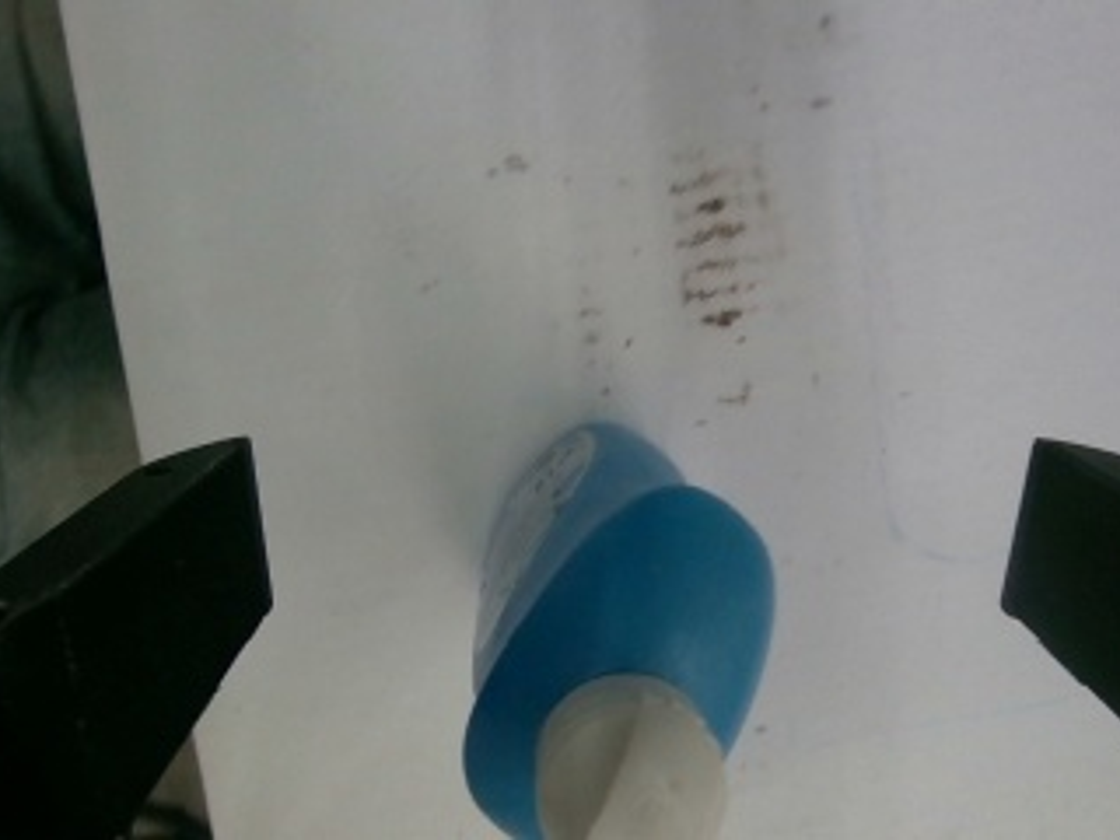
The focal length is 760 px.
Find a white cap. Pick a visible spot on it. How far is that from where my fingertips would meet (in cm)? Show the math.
Where the fingertips would meet: at (622, 463), depth ≈ 11.2 cm
White cap: at (631, 785), depth ≈ 11.9 cm
Ahead = object depth − fingertip depth = 11.9 − 11.2 = 0.7 cm
Right of the fingertips ≈ 0.2 cm
Down from the fingertips ≈ 5.1 cm
Total distance = √(ahead² + right² + down²) = √(0.7² + 0.2² + 5.1²) = 5.2 cm
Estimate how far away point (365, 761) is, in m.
0.315
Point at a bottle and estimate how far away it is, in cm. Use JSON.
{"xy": [628, 579], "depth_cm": 15.2}
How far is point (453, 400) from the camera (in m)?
0.307
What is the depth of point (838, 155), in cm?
30.8
